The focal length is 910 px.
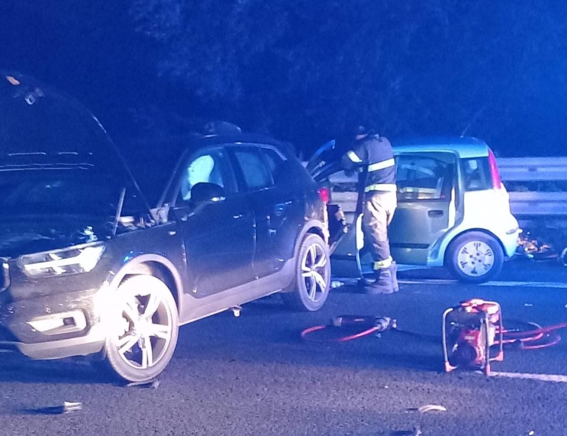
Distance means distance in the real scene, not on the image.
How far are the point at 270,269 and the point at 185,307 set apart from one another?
1255 mm

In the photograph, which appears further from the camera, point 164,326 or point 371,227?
point 371,227

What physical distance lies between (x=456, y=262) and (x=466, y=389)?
151 inches

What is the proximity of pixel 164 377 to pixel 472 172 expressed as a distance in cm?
459

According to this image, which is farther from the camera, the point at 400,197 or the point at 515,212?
the point at 515,212

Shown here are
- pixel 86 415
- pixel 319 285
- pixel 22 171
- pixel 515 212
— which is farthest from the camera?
pixel 515 212

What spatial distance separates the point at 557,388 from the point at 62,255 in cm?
338

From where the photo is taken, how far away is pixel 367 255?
975cm

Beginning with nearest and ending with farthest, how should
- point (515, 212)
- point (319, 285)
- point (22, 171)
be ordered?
point (22, 171)
point (319, 285)
point (515, 212)

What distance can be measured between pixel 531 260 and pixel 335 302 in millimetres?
3437

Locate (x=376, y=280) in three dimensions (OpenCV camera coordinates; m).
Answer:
(0.96, 0.65, 9.42)

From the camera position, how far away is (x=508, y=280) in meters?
10.0

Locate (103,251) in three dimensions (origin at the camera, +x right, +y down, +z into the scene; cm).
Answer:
(-120, 22, 612)

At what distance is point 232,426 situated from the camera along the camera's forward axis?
18.2 ft

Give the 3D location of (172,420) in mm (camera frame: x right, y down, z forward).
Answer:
(-690, 1261, 5672)

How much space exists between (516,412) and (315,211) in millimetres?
3616

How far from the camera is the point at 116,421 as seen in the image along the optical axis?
18.6 feet

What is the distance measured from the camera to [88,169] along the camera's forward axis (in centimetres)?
722

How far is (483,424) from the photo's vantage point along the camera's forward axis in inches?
214

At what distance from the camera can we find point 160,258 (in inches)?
257

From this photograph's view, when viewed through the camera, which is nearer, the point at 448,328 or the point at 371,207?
the point at 448,328

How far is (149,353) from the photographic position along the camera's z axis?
650cm

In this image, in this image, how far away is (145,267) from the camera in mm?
6512
